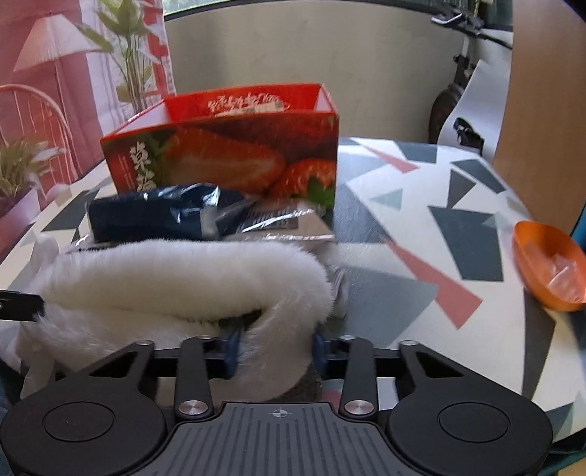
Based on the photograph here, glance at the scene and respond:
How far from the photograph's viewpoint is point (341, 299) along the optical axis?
237 millimetres

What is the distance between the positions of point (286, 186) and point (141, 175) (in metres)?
0.193

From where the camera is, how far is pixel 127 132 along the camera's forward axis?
0.951 ft

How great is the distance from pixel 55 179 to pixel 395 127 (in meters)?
1.784

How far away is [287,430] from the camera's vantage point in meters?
0.048

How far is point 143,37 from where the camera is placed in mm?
627

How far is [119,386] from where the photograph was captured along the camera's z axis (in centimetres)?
5.4

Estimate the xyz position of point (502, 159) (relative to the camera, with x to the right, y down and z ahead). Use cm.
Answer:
(47.8, -18.8, 49.3)

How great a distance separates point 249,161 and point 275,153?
0.032m

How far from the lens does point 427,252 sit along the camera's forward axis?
0.964 feet

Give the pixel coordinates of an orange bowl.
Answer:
(551, 267)

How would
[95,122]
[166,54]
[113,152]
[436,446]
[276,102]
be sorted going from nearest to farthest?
[436,446] → [113,152] → [276,102] → [95,122] → [166,54]

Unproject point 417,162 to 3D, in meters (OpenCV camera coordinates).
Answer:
(0.236, -0.145, 0.485)

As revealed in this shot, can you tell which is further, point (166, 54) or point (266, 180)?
point (166, 54)

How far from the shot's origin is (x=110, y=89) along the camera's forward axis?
1.890ft

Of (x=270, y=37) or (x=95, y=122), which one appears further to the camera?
(x=270, y=37)

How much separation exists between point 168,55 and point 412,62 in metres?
1.356

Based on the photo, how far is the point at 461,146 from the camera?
2.998ft
